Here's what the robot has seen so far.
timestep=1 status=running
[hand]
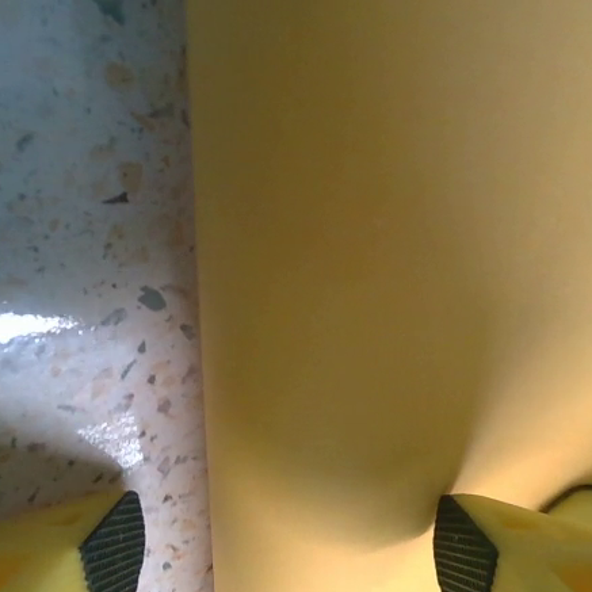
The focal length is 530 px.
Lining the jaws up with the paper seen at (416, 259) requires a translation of 17 mm to the right and 48 mm up.
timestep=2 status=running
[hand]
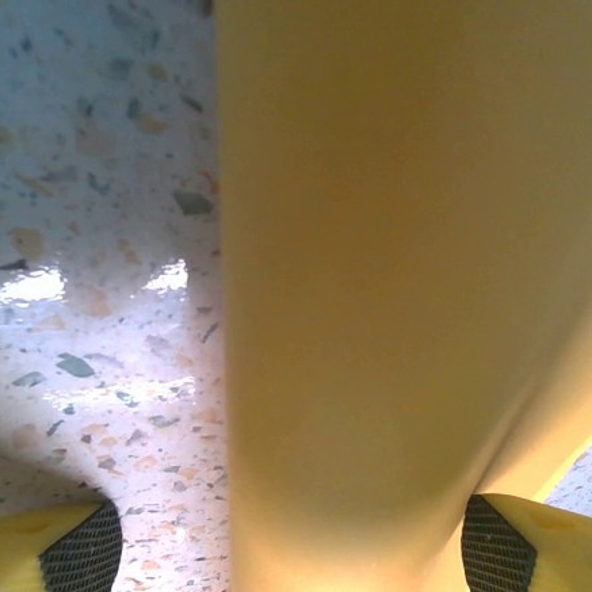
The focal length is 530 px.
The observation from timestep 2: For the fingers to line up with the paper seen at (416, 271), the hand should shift 16 mm to the right.
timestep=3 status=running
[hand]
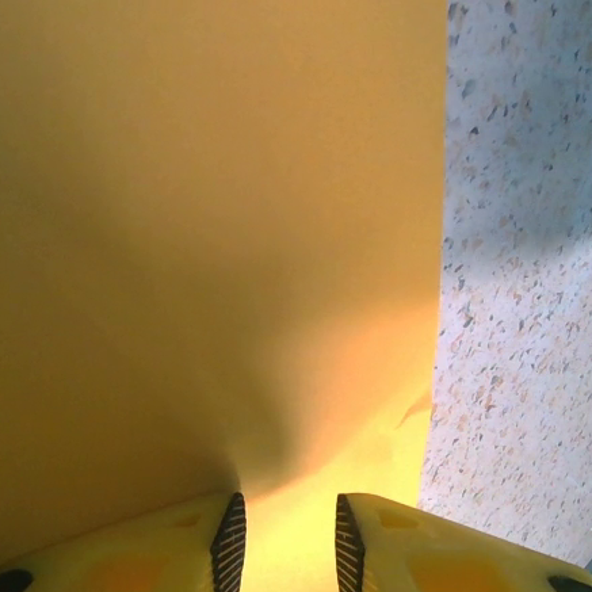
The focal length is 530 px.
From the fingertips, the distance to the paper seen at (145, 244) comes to 55 mm.
